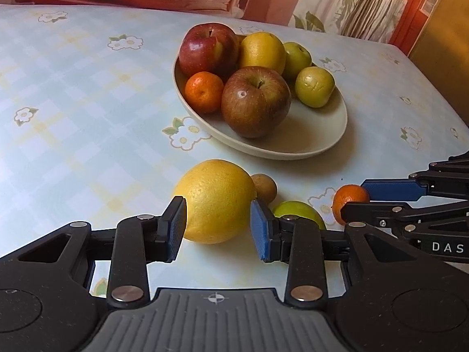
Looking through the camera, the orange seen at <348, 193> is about 8.9 inches away.
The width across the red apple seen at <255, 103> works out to 2.6 inches.
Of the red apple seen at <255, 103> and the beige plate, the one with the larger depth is the beige plate.
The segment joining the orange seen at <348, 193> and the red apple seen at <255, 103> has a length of 4.2 inches.
